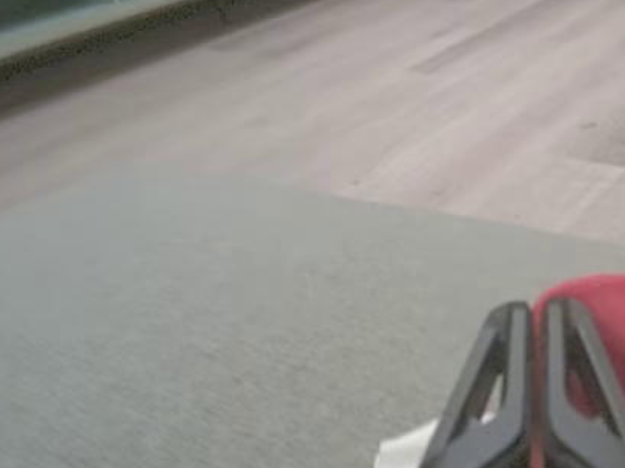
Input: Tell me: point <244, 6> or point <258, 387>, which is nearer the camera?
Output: point <258, 387>
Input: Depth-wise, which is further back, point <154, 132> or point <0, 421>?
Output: point <154, 132>
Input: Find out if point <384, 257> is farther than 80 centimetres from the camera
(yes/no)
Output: no
